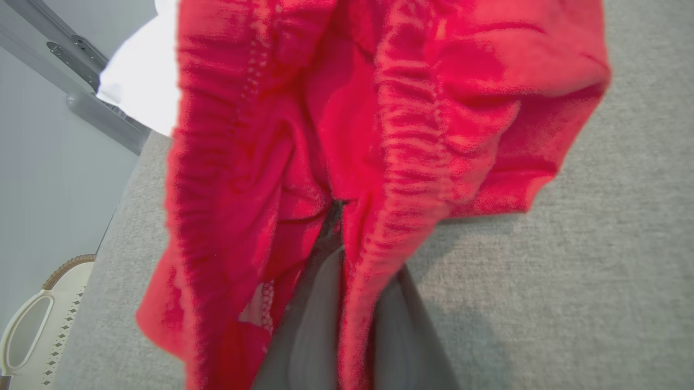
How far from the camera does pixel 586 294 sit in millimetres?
81

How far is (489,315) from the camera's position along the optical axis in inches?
3.32

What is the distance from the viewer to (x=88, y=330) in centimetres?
12.7

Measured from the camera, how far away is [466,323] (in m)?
0.085

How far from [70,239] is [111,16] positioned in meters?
0.496

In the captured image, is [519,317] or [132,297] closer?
[519,317]

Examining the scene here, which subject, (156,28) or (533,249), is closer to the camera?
(533,249)

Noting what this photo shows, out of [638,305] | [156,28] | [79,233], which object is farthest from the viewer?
[79,233]

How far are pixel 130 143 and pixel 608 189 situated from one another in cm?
70.3

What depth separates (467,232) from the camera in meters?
0.097

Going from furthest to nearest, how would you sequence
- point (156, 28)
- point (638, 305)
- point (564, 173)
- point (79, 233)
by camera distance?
point (79, 233) > point (156, 28) > point (564, 173) > point (638, 305)

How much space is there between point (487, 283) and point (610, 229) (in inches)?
1.81

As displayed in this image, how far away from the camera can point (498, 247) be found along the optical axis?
0.093 m

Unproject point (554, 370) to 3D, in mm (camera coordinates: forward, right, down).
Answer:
(75, 62, 55)

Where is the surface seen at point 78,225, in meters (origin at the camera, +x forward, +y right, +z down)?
(0.443, -0.469, 0.069)

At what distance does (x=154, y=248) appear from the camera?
5.26 inches

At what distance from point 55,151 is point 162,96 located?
48.2 cm

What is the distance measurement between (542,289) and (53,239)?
63.2cm

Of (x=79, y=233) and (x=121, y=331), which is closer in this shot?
(x=121, y=331)

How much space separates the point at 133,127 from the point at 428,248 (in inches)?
25.78

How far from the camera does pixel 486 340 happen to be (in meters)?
0.082

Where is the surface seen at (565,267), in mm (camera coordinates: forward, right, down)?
(85, 73, 27)

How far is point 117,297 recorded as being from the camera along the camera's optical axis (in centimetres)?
12.8
